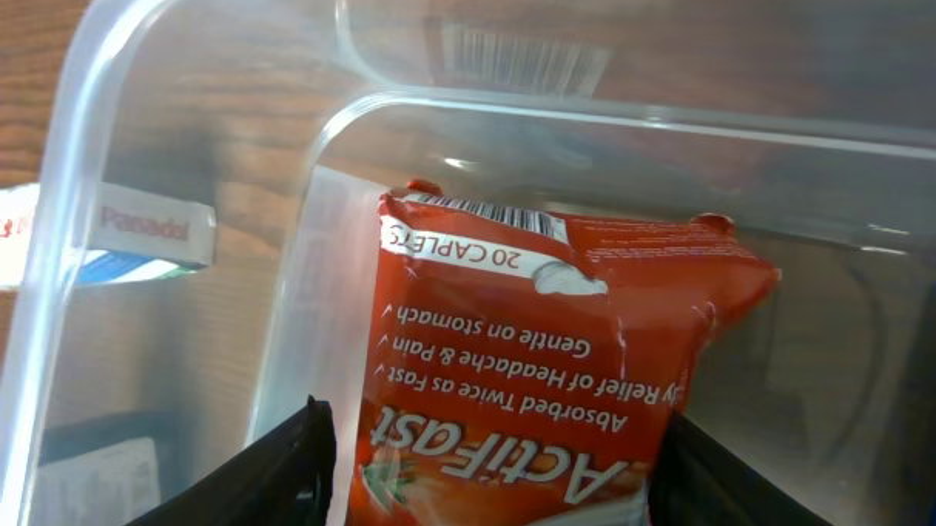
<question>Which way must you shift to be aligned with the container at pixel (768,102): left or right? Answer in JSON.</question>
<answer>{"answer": "right"}</answer>
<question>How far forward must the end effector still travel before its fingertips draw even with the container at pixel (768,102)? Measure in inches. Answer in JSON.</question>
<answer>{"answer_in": 2.1}</answer>
